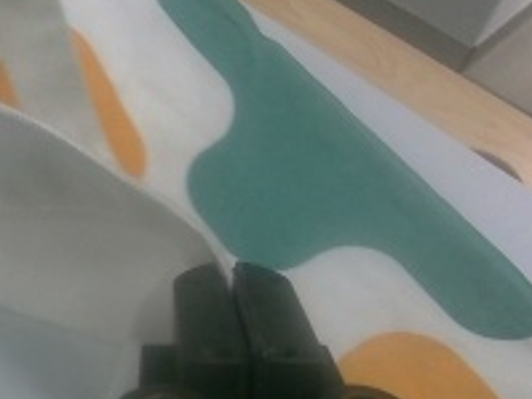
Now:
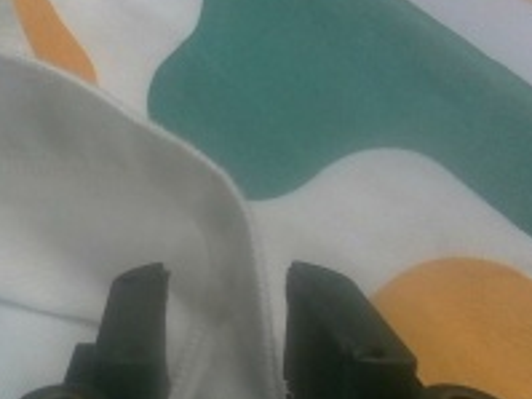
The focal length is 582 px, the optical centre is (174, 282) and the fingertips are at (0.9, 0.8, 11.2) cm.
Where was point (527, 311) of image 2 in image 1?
[452, 376]
